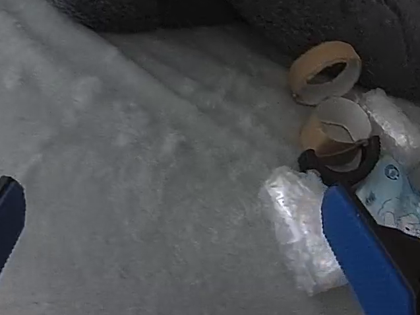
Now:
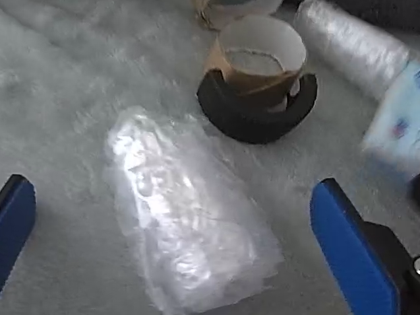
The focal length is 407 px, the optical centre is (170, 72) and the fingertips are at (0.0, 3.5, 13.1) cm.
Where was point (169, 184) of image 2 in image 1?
[311, 214]
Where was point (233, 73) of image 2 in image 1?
[326, 140]
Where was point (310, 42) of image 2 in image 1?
[371, 117]
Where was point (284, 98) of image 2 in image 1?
[355, 158]
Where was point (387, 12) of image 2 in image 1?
out of view
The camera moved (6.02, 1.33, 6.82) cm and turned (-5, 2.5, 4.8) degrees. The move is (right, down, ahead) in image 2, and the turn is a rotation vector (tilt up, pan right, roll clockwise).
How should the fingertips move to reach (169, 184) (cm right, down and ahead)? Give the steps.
In image 1: (311, 214)
Lens distortion: too large to triangulate
Depth by eye ≈ 10.3 cm
Right of the camera = (x − centre x) × depth / focal length = (169 − 170) × 10.3 / 407 = 0.0 cm
Down from the camera = (y − centre y) × depth / focal length = (184 − 72) × 10.3 / 407 = 2.8 cm
From the fingertips = (right, down, depth) − fingertips = (0.0, 2.8, 10.3) − (0.0, 3.5, 13.1) = (0.0, -0.7, -2.8) cm
Would closing now pinch that exact spot? maybe
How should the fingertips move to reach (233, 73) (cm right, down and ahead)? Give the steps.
In image 1: (326, 140)
Lens distortion: too large to triangulate
Depth by eye ≈ 16.2 cm
Right of the camera = (x − centre x) × depth / focal length = (233 − 170) × 16.2 / 407 = 2.5 cm
Down from the camera = (y − centre y) × depth / focal length = (73 − 72) × 16.2 / 407 = 0.0 cm
From the fingertips = (right, down, depth) − fingertips = (2.5, 0.0, 16.2) − (0.0, 3.5, 13.1) = (2.5, -3.5, 3.1) cm
Would closing now pinch that exact spot? no
